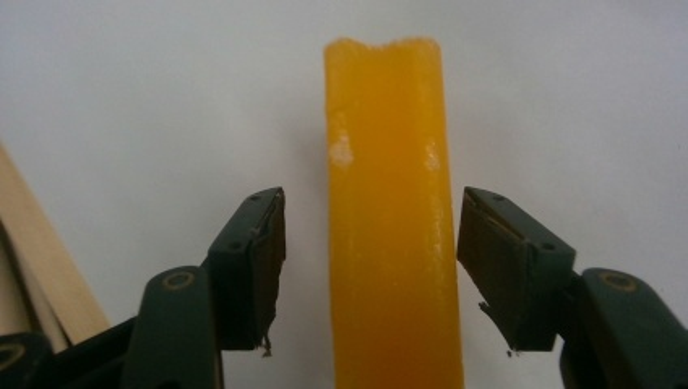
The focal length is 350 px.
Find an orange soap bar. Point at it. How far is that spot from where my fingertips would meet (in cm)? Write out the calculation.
Where the fingertips would meet: pixel (371, 214), depth: about 11.2 cm
Orange soap bar: pixel (393, 263), depth: about 7.4 cm
Ahead = object depth - fingertip depth = 7.4 - 11.2 = -3.8 cm
Right of the fingertips: about 0.2 cm
Down from the fingertips: about 0.8 cm
Distance = sqrt(ahead^2 + right^2 + down^2) = sqrt((-3.8)^2 + 0.2^2 + 0.8^2) = 3.9 cm
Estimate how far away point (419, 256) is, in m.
0.074
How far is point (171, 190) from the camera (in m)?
0.150
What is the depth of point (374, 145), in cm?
7.9
